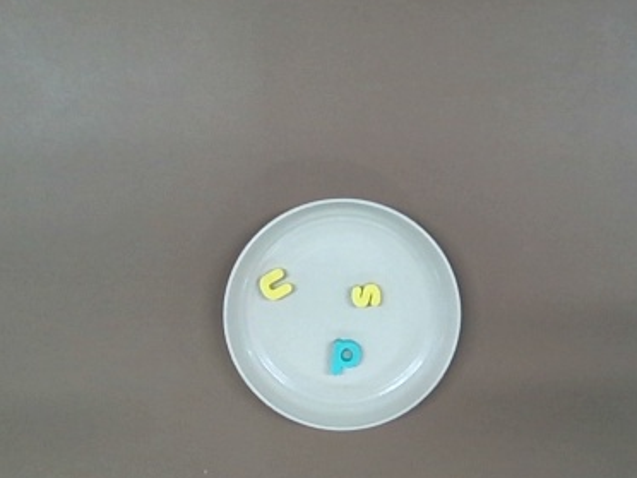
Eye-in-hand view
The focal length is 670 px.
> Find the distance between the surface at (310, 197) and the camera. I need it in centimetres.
about 56.5 cm
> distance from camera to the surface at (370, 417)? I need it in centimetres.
about 56.4 cm
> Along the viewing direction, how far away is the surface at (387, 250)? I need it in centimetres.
about 55.7 cm
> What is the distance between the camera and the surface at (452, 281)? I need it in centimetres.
about 54.5 cm
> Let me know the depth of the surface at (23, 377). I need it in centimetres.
about 59.4 cm
